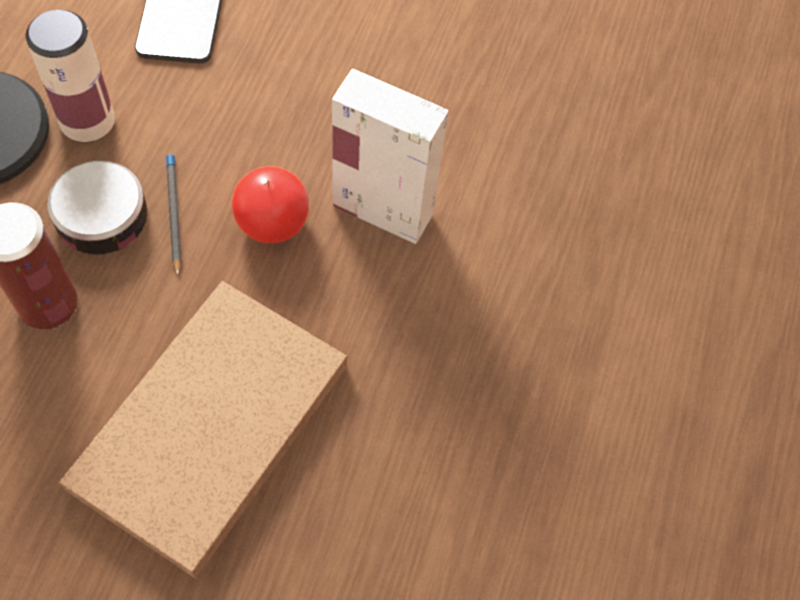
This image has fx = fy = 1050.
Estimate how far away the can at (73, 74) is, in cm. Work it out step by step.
Real size ≈ 5.2 cm
Endpoints: (44, 86), (98, 65)
Size in pixels = √((98 − 44)² + (86 − 65)²) = 58 px
Distance from the camera = focal length × real size ÷ size in pixels = 1050 × 5.2 ÷ 58 = 94.1 cm
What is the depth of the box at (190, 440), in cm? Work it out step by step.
Real size ≈ 22.1 cm
Endpoints: (126, 531), (280, 316)
Size in pixels = √((280 − 126)² + (531 − 316)²) = 264 px
Distance from the camera = focal length × real size ÷ size in pixels = 1050 × 22.1 ÷ 264 = 87.9 cm
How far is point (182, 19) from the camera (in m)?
1.085
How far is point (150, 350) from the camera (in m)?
0.927
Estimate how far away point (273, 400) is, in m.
0.886
